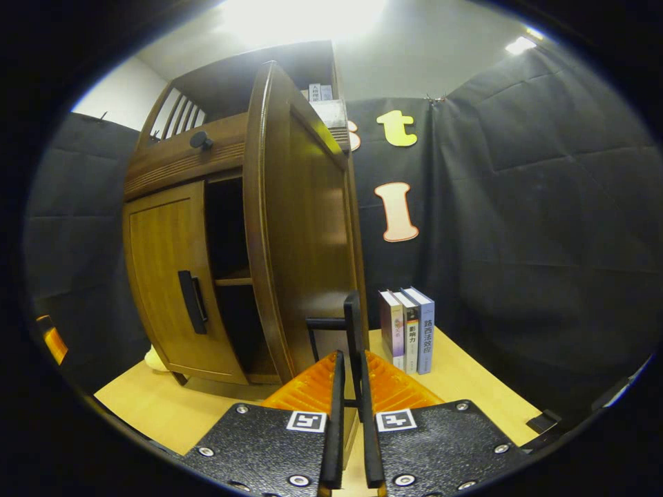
Input: Depth of point (x=413, y=226) from the viewer?
Output: 1005 millimetres.
Input: what is distance of point (x=417, y=236) to the camera
Output: 1006 millimetres.
Input: Say the depth of point (x=388, y=396).
Output: 76 millimetres.
Input: Point (x=396, y=117) from point (x=409, y=167), distance?
Output: 368 millimetres.
Input: Could you estimate how far point (x=502, y=357) is from the camera?
Output: 539 millimetres.
Input: Depth to point (x=409, y=167), please.
Output: 980 millimetres.
Input: Compute the depth of point (x=438, y=208) in camera coordinates.
Output: 952 millimetres.
Input: distance point (x=388, y=396) and point (x=413, y=226)
Output: 1018 millimetres.
